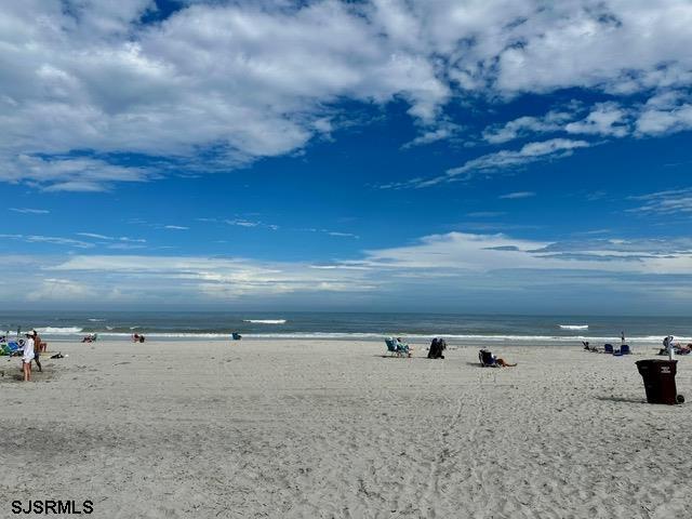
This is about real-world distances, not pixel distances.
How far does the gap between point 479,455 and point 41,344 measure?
70.5 feet

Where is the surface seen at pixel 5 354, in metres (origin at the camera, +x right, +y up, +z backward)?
(-14.15, -3.94, -21.84)

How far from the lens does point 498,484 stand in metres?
6.44

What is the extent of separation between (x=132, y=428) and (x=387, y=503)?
5.34 metres

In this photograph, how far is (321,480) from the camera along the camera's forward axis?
21.6 feet

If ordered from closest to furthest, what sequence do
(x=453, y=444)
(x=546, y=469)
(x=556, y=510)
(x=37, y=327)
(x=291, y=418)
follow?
(x=556, y=510), (x=546, y=469), (x=453, y=444), (x=291, y=418), (x=37, y=327)

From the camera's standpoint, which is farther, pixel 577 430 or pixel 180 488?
pixel 577 430

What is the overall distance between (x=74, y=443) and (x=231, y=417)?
2875mm

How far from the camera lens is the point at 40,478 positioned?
659 cm

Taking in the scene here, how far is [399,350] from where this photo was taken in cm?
2308

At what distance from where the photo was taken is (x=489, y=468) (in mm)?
7055

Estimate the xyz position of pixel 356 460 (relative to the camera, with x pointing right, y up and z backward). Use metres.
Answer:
(0.15, -2.85, -7.45)

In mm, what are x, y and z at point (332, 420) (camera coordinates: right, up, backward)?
(-257, -3057, -9992)

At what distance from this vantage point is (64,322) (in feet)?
237

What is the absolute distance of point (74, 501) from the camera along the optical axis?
5.93m

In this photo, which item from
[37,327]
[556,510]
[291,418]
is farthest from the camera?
[37,327]

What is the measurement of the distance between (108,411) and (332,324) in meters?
59.9

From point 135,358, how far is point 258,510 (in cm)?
1719

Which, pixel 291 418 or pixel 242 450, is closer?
pixel 242 450

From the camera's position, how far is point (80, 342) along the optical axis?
105 feet

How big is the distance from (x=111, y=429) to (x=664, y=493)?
27.3ft

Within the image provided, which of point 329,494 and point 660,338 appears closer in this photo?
point 329,494

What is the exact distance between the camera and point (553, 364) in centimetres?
2031
